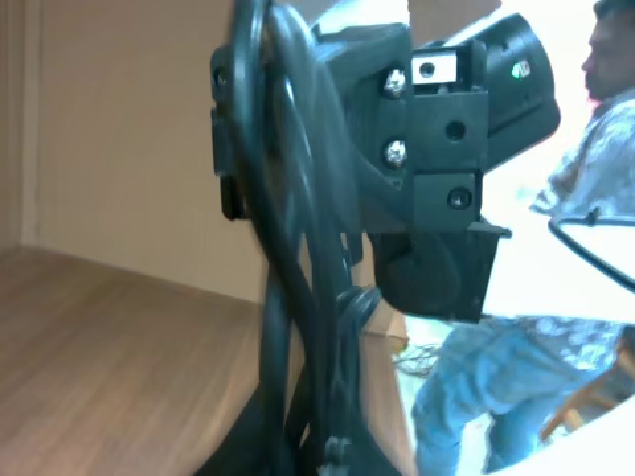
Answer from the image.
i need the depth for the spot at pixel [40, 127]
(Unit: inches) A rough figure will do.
approximately 32in
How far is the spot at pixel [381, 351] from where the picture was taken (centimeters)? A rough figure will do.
approximately 86cm
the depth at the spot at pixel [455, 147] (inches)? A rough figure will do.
approximately 6in
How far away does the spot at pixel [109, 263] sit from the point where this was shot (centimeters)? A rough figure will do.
approximately 90cm
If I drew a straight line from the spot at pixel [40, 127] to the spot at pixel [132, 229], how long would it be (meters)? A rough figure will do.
approximately 0.26m
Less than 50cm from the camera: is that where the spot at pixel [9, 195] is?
no
